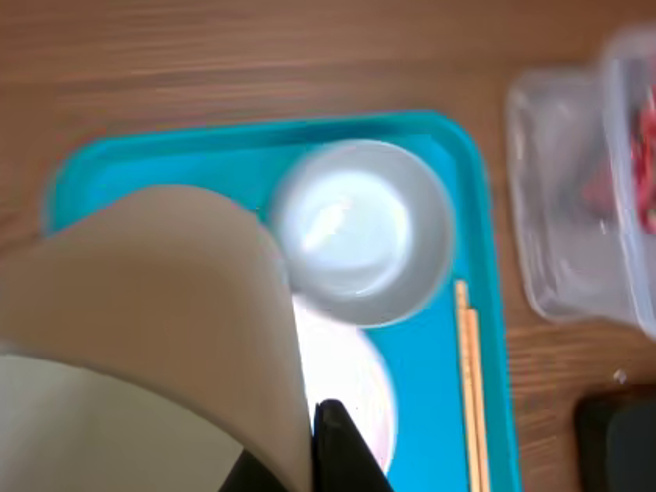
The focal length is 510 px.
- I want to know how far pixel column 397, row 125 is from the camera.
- 37.2 centimetres
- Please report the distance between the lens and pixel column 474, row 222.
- 38.3 centimetres
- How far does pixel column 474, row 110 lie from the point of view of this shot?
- 39.5 centimetres
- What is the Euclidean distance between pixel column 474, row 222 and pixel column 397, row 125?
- 9.2 centimetres
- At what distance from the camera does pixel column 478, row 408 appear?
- 38.6 centimetres
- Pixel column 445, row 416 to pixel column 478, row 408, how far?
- 2.5 centimetres
